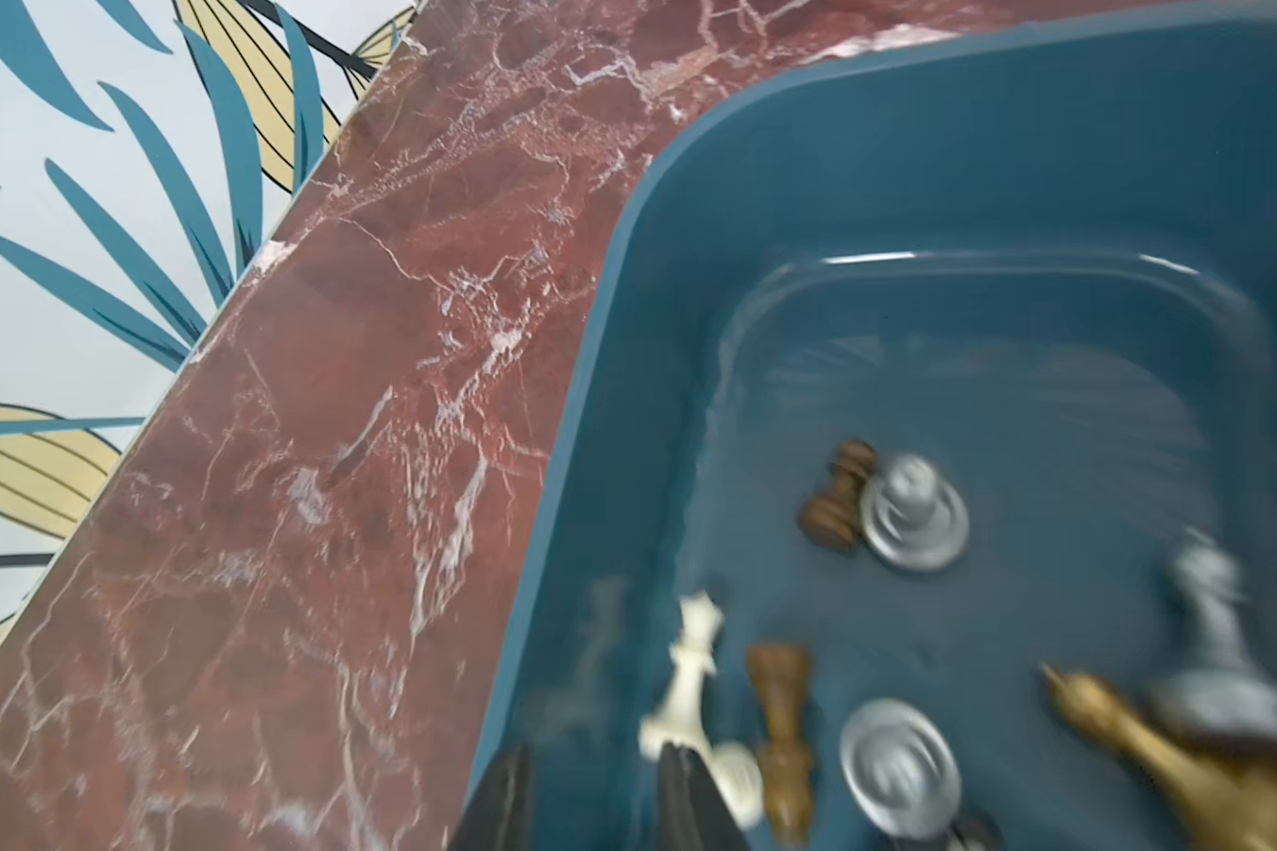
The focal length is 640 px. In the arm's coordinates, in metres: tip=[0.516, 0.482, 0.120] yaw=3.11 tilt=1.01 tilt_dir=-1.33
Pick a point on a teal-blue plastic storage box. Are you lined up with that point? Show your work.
Teal-blue plastic storage box: at (927, 182)
Where the gripper would land if lowered straight down: (725, 782)
Offset right in the picture ≈ 0.077 m
Offset up in the picture ≈ 0.138 m
Picture right, in the arm's axes = (cos(yaw), sin(yaw)) = (cos(3.11), sin(3.11)) = (-1.000, 0.032)
Picture up, in the arm's axes = (-sin(yaw), cos(yaw)) = (-0.032, -1.000)
Move = offset right * picture right + offset up * picture up = 0.077 * (-1.000, 0.032) + 0.138 * (-0.032, -1.000) = (-0.081, -0.136) m
New position = tip + move = (0.516, 0.482) + (-0.081, -0.136) = (0.435, 0.346) m
Length of the move = sqrt((-0.081)^2 + (-0.136)^2) = 0.158 m
Lined up (within 0.02 m)? 0.158 >= 0.02, so no
